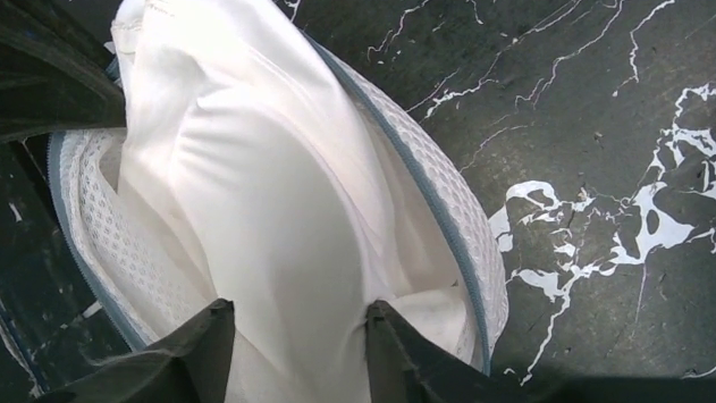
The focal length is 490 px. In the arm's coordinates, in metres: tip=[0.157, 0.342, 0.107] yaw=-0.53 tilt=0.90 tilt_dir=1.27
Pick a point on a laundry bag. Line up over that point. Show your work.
Laundry bag: pixel (274, 198)
Spot straight below the gripper: (307, 305)
Gap right in the picture ≈ -0.009 m
Gap up in the picture ≈ 0.034 m
Picture right, in the arm's axes = (cos(yaw), sin(yaw)) = (cos(-0.53), sin(-0.53)) = (0.863, -0.506)
Picture up, in the arm's axes = (-sin(yaw), cos(yaw)) = (0.506, 0.863)
Move = gap right × picture right + gap up × picture up = -0.009 × (0.863, -0.506) + 0.034 × (0.506, 0.863) = (0.009, 0.034) m
Goal = tip + move = (0.157, 0.342) + (0.009, 0.034) = (0.166, 0.376) m
Length of the move = √(0.009² + 0.034²) = 0.035 m
Lined up before moving (within 0.02 m)? 0.035 ≥ 0.02, so no
